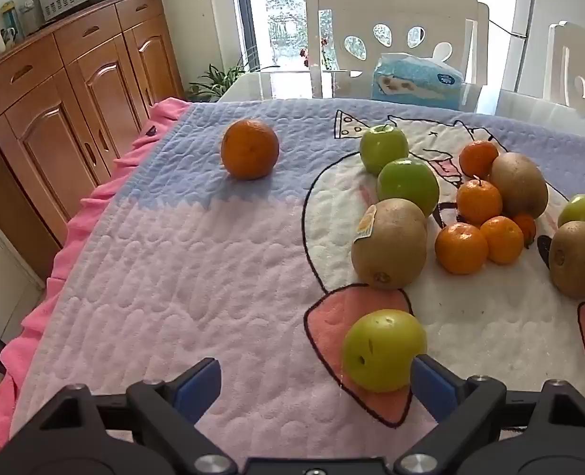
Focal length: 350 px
the wooden sideboard near 63,102 observed depth - 94.8 centimeters
point-to-point distance the yellow-green apple near 382,350–the cartoon-cat blanket near 172,277 - 16.1 centimeters
the spot at 230,218/the cartoon-cat blanket near 172,277 farther from lens - the spot at 230,218
depth to the yellow-green apple near 382,350 - 16.3 centimeters
camera range to the spot at 575,248 - 19.1 centimeters
